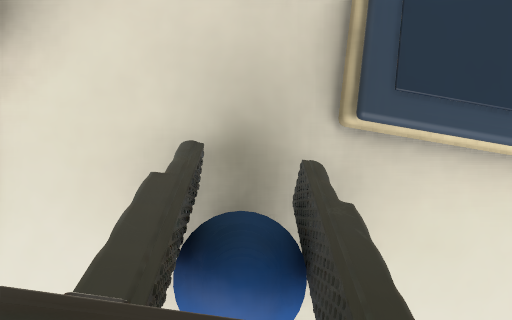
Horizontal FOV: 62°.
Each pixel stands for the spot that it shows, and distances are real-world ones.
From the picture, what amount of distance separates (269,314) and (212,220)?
3.8 cm

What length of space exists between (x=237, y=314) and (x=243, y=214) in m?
0.034

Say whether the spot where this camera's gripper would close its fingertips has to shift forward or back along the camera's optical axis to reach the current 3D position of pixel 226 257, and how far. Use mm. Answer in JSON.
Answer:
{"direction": "back", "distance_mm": 62}

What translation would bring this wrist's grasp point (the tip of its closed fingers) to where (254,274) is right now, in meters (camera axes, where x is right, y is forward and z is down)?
(0.003, -0.062, 0.033)

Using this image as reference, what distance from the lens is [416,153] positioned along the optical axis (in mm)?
250

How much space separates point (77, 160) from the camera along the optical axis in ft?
0.758

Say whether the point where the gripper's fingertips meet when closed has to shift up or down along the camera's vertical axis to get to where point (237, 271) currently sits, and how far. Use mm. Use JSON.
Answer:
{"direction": "down", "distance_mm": 32}

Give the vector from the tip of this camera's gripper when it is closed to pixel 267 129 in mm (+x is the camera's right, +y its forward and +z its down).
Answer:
(10, 36, -24)

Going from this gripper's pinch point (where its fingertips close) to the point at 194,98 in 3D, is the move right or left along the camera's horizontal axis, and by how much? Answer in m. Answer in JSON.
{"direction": "left", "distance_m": 0.032}

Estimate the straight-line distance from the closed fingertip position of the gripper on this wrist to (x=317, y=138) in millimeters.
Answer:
58

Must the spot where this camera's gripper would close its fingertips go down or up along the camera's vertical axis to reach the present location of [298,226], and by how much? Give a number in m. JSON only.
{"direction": "down", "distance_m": 0.023}

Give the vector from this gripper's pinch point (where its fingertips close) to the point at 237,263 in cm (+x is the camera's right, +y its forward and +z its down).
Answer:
(-0.3, -6.2, 2.9)

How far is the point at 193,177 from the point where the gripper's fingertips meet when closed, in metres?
0.045

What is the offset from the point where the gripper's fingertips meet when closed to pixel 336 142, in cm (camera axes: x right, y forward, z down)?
(5.0, 3.9, -1.7)

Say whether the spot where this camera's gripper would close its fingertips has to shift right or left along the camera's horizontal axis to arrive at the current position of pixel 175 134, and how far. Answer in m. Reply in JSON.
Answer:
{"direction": "left", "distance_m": 0.042}

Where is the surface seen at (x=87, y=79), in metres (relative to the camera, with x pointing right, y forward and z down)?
(-0.095, 0.239, -0.045)

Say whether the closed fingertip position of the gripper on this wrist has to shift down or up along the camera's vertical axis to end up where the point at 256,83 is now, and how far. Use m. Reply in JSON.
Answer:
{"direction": "up", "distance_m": 0.051}

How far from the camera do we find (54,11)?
24.4cm

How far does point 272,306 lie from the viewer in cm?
14.5

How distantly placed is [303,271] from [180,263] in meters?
0.044
